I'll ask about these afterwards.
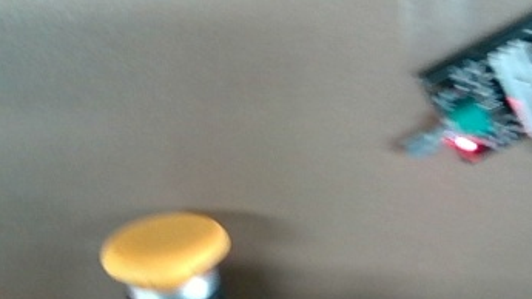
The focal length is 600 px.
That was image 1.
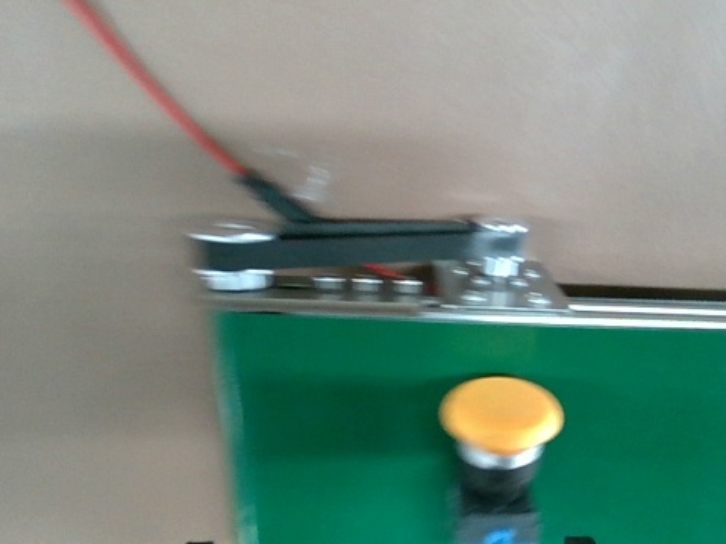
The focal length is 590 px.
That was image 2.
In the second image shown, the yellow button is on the right.
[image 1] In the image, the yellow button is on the left.
